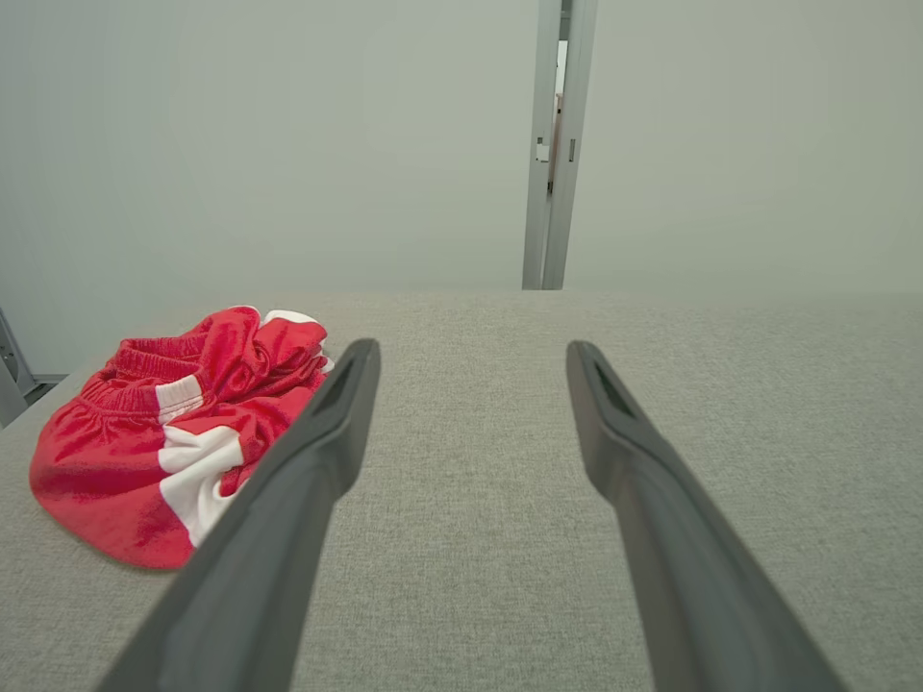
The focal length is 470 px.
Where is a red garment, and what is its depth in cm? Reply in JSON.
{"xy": [139, 477], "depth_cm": 23.6}
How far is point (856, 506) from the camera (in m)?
0.256
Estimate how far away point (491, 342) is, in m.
0.409
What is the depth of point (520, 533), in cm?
24.4
